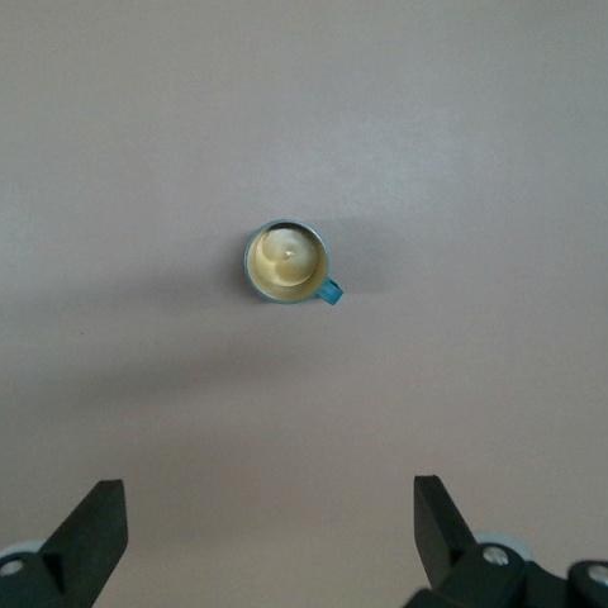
> Under 600 mm from my fingertips to the cup at (286, 262)?
Yes
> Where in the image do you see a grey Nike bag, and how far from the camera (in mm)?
Not in view
